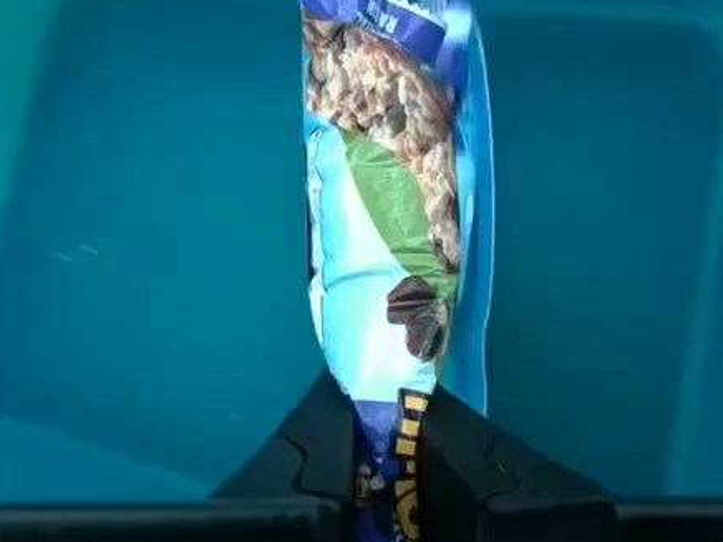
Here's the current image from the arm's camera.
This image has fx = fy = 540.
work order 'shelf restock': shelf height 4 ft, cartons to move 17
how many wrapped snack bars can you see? there's just one.
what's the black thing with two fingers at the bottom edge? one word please gripper
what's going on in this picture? a black gripper is holding a packaged snack in a mostly blue wrapper over a teal surface.
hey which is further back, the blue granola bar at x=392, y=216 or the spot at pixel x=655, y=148 the spot at pixel x=655, y=148
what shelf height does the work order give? the shelf height is 4 ft.
